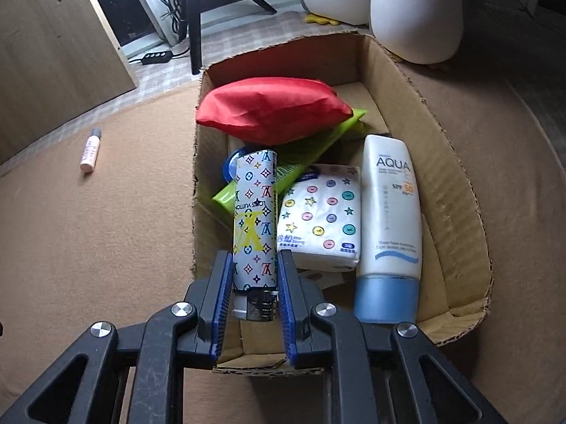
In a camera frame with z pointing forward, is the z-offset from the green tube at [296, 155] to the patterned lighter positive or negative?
Negative.
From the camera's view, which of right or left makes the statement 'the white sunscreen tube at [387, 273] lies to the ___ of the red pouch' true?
Right.
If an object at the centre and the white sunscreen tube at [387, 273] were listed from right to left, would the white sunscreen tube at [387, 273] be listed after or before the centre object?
Before.
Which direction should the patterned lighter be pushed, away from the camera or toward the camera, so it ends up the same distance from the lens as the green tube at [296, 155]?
Away from the camera.
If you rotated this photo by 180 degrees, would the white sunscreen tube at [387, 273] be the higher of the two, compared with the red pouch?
Yes.
